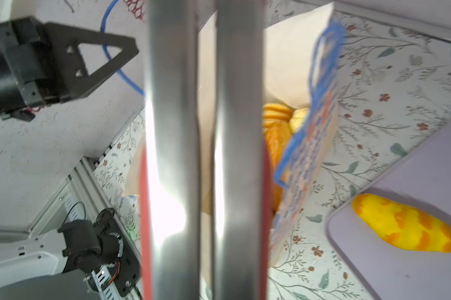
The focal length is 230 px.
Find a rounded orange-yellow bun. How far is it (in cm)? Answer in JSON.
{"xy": [406, 227], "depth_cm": 32.2}
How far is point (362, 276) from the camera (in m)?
0.354
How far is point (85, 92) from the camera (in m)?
0.217
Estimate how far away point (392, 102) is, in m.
0.421
